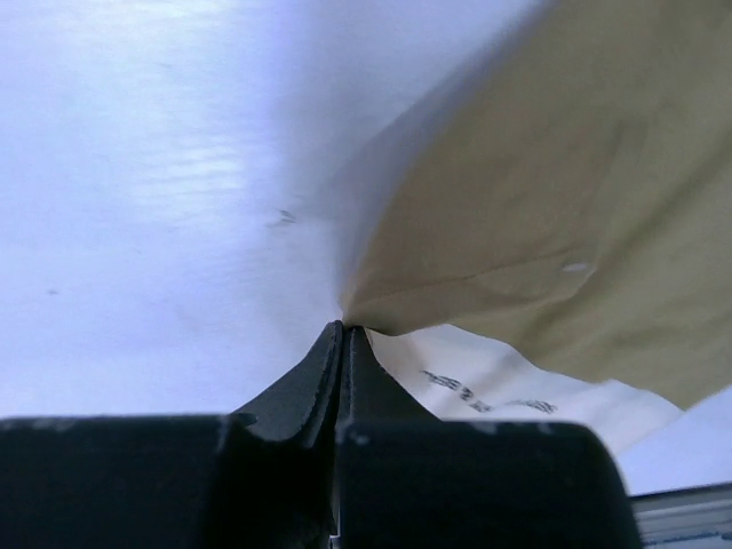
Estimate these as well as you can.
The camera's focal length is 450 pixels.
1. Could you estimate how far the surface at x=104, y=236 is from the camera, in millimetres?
178 mm
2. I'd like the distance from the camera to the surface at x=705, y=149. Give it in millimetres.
172 mm
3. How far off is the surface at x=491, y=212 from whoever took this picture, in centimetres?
18.1 cm
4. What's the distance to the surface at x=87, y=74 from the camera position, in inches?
5.6 in
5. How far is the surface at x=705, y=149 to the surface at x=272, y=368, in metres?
0.212 m
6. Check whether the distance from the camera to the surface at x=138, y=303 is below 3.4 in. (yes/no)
No
